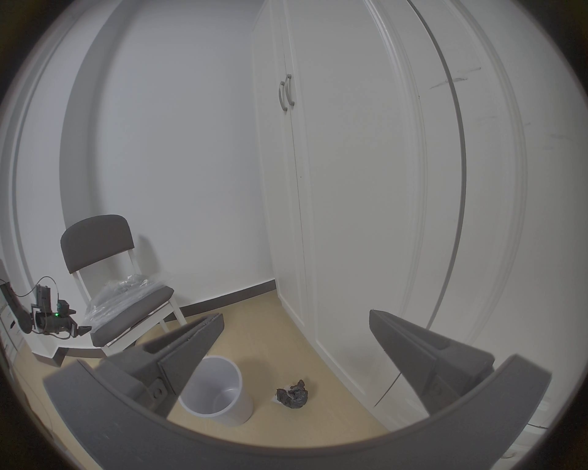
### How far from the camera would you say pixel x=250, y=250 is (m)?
1.058 m

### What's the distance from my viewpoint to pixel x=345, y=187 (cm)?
30.0 cm

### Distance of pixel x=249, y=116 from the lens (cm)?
83.3 cm

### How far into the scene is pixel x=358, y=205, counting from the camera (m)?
0.283 m

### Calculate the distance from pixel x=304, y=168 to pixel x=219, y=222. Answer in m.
0.718 m

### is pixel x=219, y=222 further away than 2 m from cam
No

